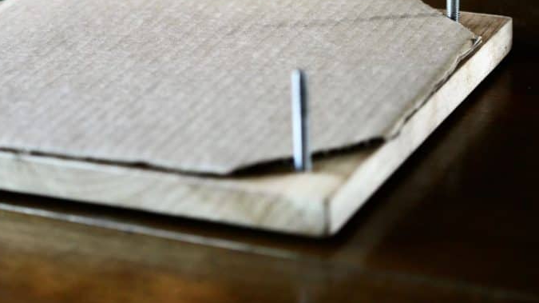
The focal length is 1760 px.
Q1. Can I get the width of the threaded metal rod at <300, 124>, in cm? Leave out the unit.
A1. 0.8

